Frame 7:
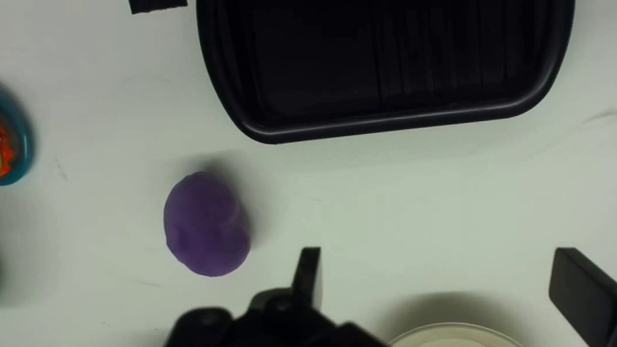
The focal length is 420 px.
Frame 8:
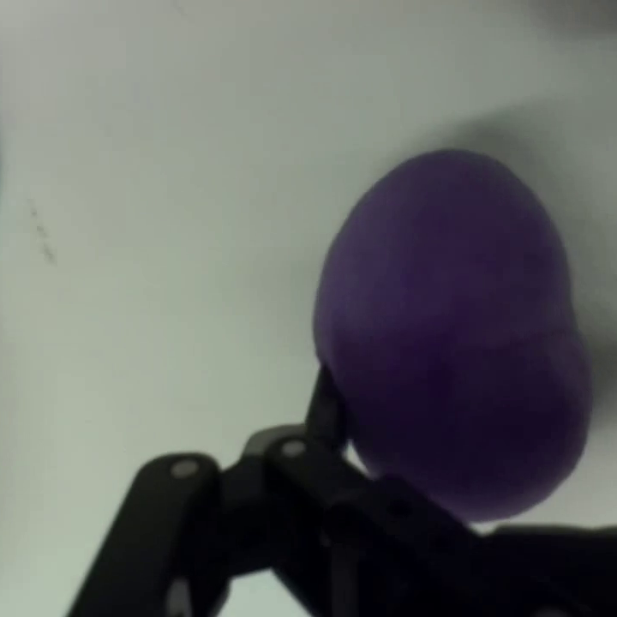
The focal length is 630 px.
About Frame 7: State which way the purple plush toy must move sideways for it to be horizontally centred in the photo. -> Right.
